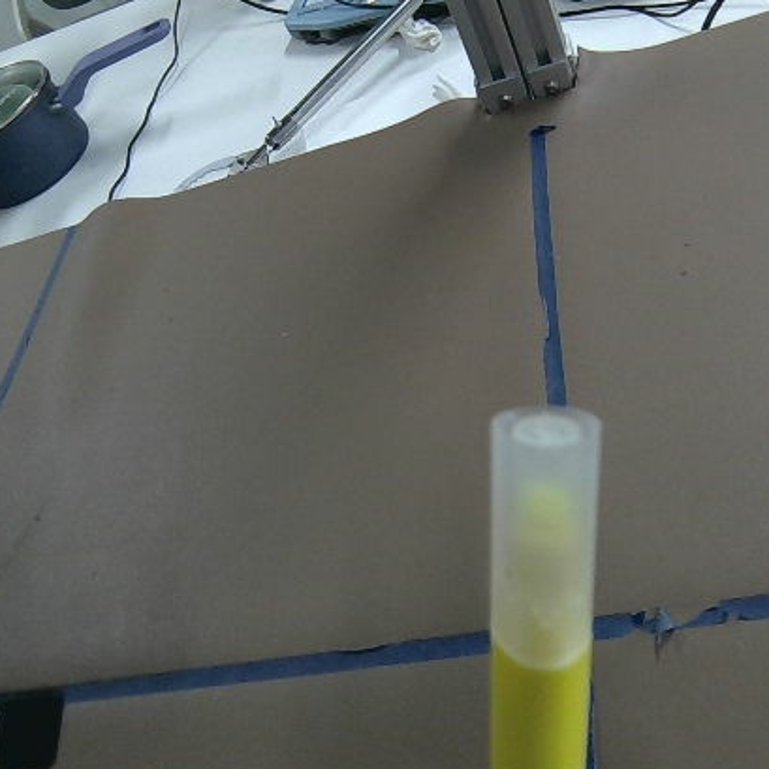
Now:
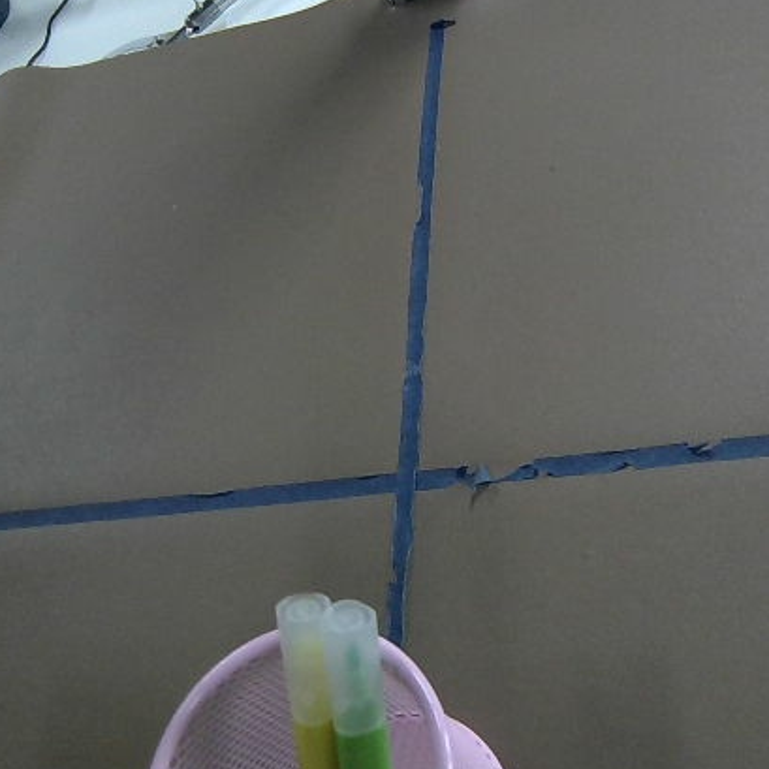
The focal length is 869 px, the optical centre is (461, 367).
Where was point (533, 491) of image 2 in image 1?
[725, 638]
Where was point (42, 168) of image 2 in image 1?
[144, 301]
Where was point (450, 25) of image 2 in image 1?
[550, 130]
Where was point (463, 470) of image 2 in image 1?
[641, 616]
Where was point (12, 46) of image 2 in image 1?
[93, 174]
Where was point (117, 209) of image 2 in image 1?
[226, 340]
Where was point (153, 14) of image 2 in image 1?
[231, 134]
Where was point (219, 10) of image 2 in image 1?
[297, 126]
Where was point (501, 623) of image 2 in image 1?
out of view
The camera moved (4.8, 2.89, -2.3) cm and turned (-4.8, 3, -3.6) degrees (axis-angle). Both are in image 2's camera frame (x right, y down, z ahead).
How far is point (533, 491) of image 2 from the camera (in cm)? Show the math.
Same point in image 1: (725, 638)
Lens distortion: small
With the camera's turn undone = (725, 638) rotated by (4.8, -3, 3.6) degrees = (656, 571)
Disparity in x = 656 - 533 = 123 px
Pixels from centre = 656 - 461 = 195 px
Depth = (focal length * move right - pixels from centre * move ahead) / disparity = (869 * 4.8 - 195 * (-2.3)) / 123 = (4171.2 - (-448.5)) / 123 = 4619.7 / 123 = 37.6 cm
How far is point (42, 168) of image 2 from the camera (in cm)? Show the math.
Same point in image 1: (144, 301)
Lens distortion: small
With the camera's turn undone = (144, 301) rotated by (4.8, -3, 3.6) degrees = (95, 203)
Disparity in x = 95 - 42 = 53 px
Pixels from centre = 95 - 461 = -366 px
Depth = (focal length * move right - pixels from centre * move ahead) / disparity = (869 * 4.8 - (-366) * (-2.3)) / 53 = (4171.2 - 841.8) / 53 = 3329.4 / 53 = 62.8 cm
